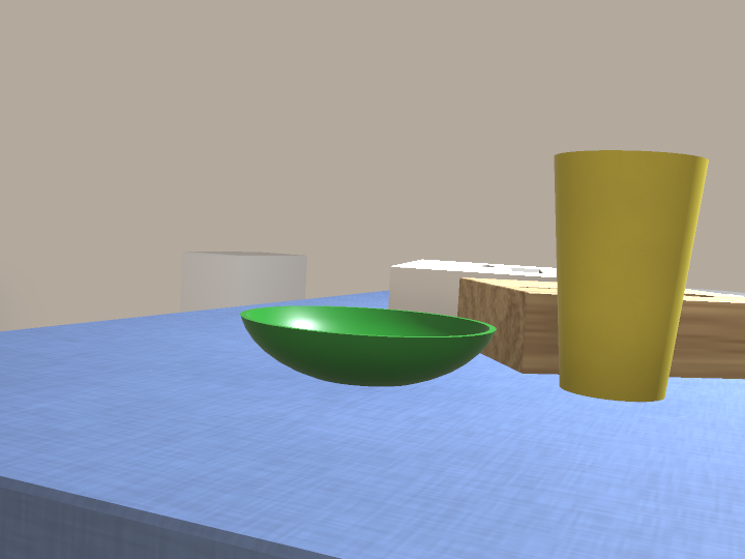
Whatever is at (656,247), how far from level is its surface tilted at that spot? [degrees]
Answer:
About 85 deg.
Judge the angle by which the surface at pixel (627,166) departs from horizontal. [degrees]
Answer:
About 85 deg.
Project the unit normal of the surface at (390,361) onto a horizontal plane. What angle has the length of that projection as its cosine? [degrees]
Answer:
About 43 deg.
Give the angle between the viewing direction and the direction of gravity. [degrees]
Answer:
About 87 deg.
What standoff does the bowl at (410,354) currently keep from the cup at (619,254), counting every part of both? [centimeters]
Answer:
About 3 cm.
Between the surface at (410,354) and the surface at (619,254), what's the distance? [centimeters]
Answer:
About 10 cm.
